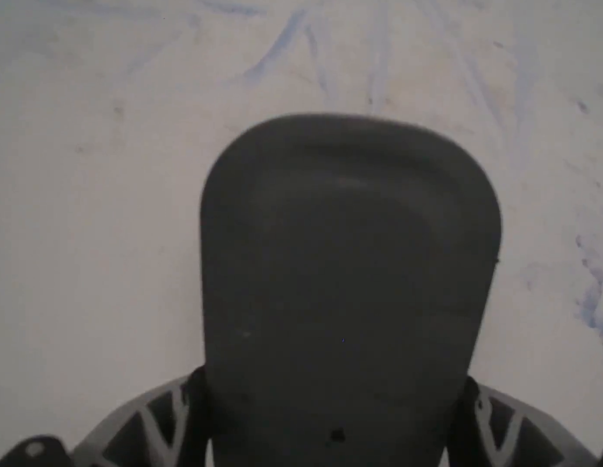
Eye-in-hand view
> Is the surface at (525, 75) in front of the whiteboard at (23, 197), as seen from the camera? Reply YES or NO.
YES
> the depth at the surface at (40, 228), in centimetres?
approximately 12.8 centimetres
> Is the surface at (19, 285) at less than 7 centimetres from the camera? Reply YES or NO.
NO
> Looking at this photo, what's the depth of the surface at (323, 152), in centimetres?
approximately 8.1 centimetres
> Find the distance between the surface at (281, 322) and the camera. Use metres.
approximately 0.091 metres
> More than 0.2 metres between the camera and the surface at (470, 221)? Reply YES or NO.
NO
